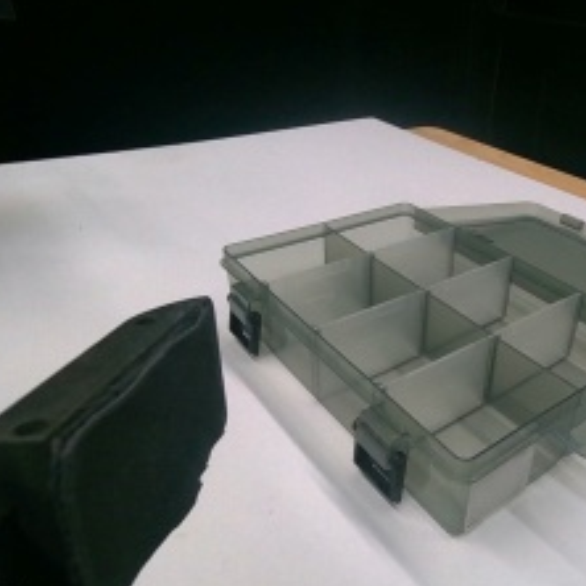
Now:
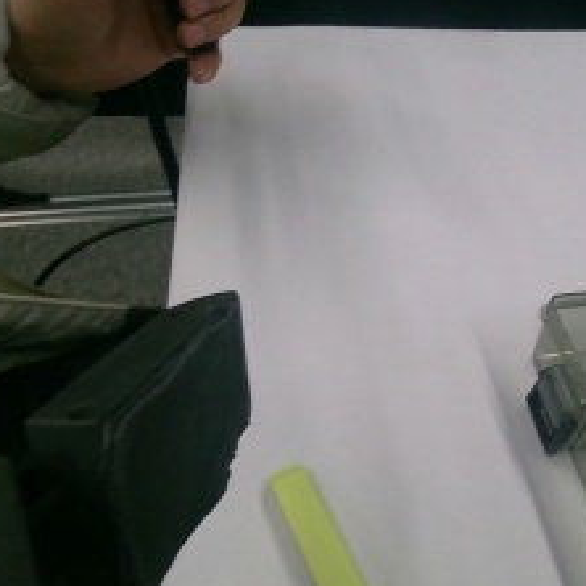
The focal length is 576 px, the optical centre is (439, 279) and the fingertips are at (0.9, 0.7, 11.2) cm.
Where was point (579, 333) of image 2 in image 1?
[262, 272]
